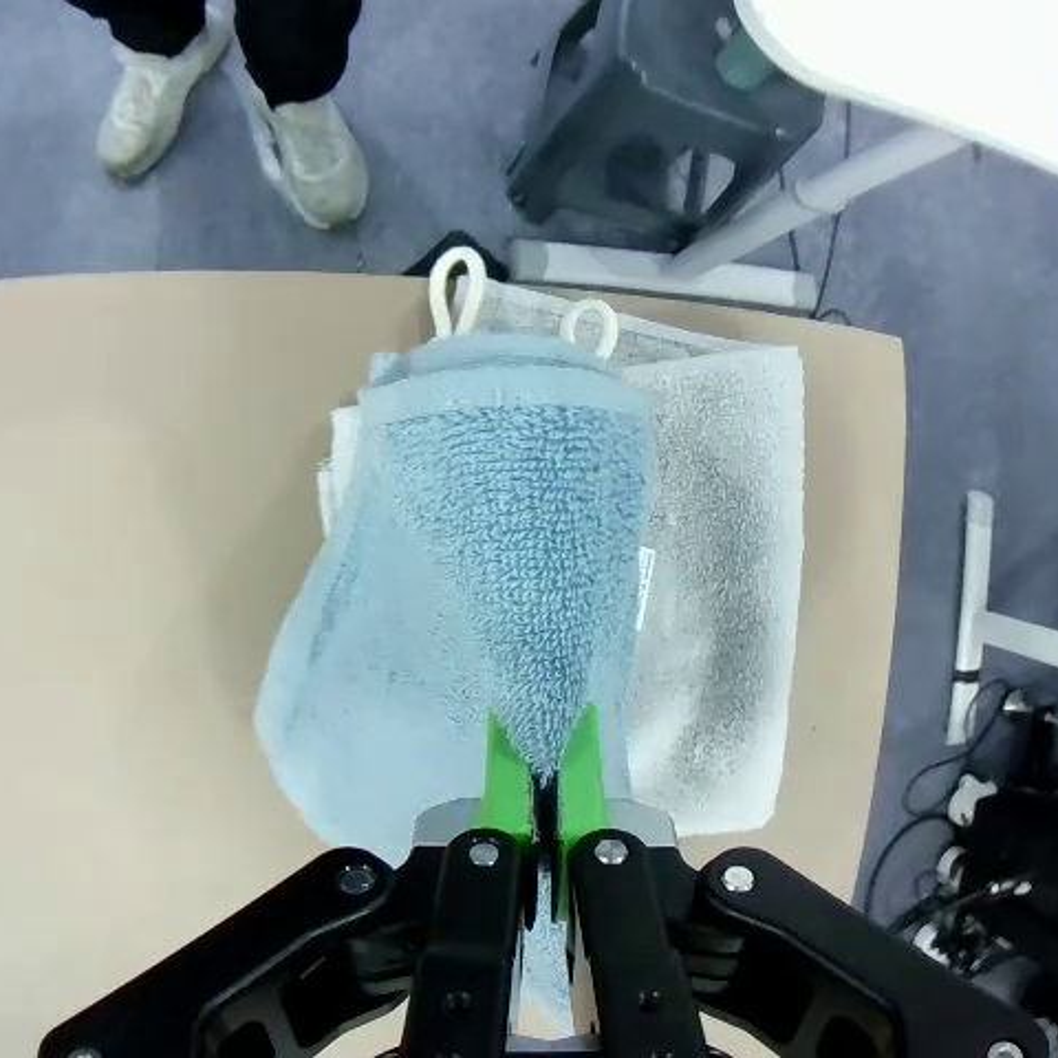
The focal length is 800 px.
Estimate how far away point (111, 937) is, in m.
0.289
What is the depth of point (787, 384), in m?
0.289
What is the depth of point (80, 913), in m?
0.286
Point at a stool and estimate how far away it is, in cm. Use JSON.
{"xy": [635, 100], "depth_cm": 79.4}
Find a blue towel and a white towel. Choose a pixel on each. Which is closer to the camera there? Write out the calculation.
Blue towel: pixel (468, 594), depth ≈ 13.5 cm
White towel: pixel (708, 717), depth ≈ 29.9 cm
Compare the depths: 13.5 < 29.9
Answer: blue towel
